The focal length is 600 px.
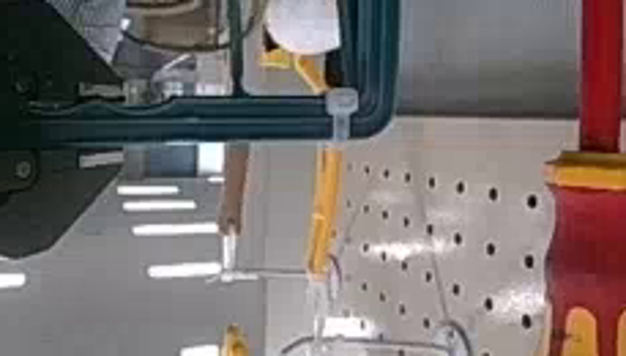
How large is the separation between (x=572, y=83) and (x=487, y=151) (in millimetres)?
56

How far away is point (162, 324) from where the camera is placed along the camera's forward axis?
11.497 feet

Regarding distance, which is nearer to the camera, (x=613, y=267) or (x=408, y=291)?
(x=613, y=267)

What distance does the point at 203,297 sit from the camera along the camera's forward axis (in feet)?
11.874

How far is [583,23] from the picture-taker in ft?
0.449

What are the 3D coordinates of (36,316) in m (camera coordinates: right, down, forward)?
(-1.467, 0.733, 3.357)

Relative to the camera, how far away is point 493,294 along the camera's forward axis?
30.6 centimetres

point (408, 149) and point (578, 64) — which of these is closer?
point (578, 64)

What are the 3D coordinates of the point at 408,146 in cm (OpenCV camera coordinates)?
(6.3, -2.1, 38.5)

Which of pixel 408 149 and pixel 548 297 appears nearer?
pixel 548 297

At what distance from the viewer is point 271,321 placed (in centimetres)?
233.9

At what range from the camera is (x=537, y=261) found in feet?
0.909

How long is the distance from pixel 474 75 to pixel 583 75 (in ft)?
0.785

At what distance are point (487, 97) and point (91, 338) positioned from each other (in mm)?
3426

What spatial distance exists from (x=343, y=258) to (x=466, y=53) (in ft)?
0.637

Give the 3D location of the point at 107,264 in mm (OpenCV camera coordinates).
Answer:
(-1164, 487, 3548)

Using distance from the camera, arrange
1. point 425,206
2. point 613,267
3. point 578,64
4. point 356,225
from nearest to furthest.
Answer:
point 613,267
point 578,64
point 425,206
point 356,225

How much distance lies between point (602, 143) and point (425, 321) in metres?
0.256

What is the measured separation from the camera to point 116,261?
3.568 m

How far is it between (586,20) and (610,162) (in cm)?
3.5

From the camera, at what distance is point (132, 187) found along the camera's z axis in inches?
148.17

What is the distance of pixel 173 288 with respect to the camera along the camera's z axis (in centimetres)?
359.2

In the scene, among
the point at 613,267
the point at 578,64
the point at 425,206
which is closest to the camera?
the point at 613,267
